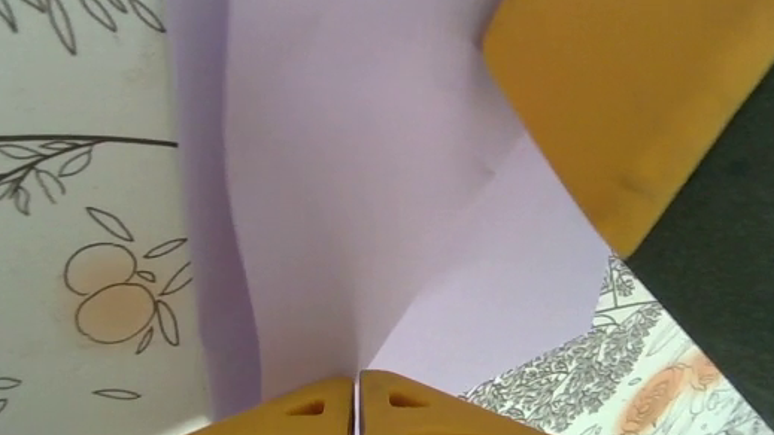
Prompt: How distant is the paper seen at [367, 124] from the gripper fingertips?
[1] 0.011 meters [2] 0.022 meters [3] 0.005 meters [4] 0.044 meters
Response: [4]

